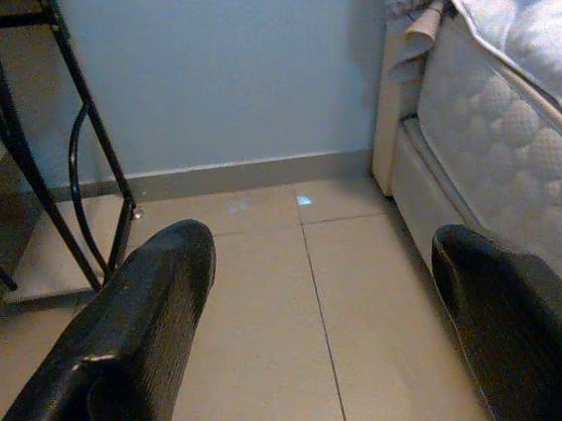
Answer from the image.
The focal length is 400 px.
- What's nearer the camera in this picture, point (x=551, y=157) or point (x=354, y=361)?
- Point (x=551, y=157).
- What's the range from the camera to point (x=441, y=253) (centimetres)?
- 9.5 cm.
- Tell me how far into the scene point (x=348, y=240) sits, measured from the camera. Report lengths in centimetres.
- 102.1 cm.
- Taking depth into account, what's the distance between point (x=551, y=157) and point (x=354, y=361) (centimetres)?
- 51.2 cm.
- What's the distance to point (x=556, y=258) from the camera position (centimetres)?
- 45.1 cm.
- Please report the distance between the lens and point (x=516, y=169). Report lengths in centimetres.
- 49.8 cm.
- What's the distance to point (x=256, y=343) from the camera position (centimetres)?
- 81.9 cm.
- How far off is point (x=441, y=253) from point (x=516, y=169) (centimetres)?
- 48.4 cm.
